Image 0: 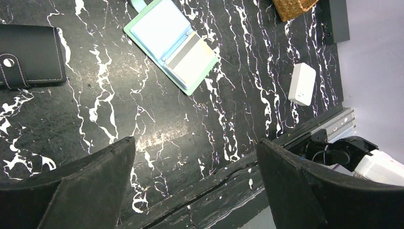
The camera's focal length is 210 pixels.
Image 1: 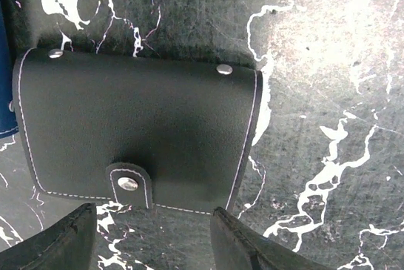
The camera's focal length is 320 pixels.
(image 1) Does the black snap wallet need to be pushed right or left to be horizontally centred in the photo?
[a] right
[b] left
[a]
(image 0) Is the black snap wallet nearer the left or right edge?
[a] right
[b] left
[b]
